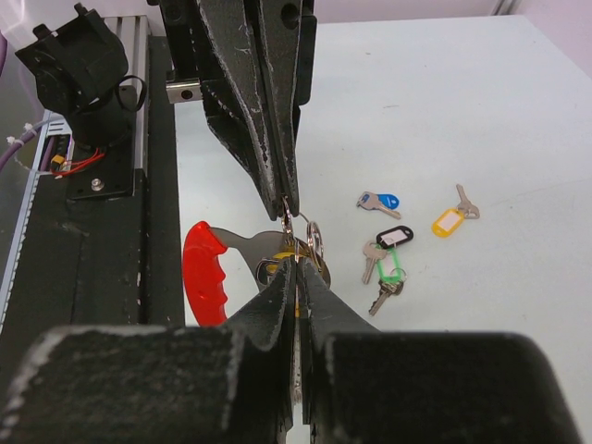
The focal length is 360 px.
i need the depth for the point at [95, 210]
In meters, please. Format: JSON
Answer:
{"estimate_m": 0.40}
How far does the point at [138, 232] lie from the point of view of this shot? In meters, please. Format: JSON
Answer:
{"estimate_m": 0.38}
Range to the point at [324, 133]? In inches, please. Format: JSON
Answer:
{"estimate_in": 19}
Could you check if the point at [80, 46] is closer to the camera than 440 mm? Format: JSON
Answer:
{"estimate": true}
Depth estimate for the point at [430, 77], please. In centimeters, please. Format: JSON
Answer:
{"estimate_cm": 58}
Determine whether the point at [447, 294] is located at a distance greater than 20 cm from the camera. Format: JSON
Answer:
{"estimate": true}
